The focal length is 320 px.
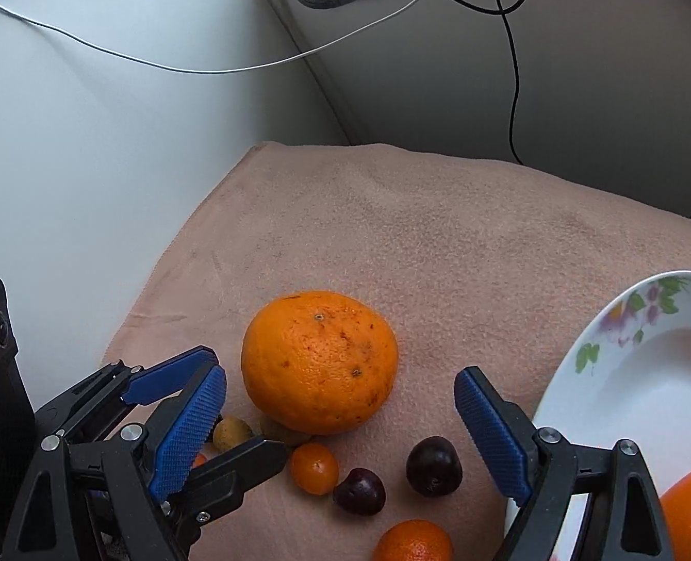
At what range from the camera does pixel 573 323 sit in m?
0.129

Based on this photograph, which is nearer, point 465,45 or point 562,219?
point 562,219

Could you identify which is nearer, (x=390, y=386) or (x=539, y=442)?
(x=539, y=442)

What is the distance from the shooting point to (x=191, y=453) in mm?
74

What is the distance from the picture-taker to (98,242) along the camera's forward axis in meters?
0.232

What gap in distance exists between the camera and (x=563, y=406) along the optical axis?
3.74 inches

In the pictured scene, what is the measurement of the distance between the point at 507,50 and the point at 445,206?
18.7 centimetres

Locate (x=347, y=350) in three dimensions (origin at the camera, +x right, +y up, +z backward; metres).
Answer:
(0.001, -0.028, -0.125)

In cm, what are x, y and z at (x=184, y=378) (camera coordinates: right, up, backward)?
(-8.9, -5.4, -15.4)

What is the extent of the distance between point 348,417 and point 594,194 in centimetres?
20.0

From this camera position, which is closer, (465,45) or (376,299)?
(376,299)

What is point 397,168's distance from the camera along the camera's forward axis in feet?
0.754

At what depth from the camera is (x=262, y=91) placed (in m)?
0.329

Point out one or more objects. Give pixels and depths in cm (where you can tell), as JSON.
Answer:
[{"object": "mandarin", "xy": [412, 557]}, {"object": "floral plate", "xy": [645, 400]}, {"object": "large orange", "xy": [319, 360], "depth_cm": 12.0}, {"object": "kumquat", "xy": [314, 468], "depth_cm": 13.3}, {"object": "pink towel", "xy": [413, 224], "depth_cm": 19.9}]

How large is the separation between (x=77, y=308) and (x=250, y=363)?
9.42 inches

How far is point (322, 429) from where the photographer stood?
12.5 centimetres

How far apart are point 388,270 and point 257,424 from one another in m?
0.123

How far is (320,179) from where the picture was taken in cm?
26.1
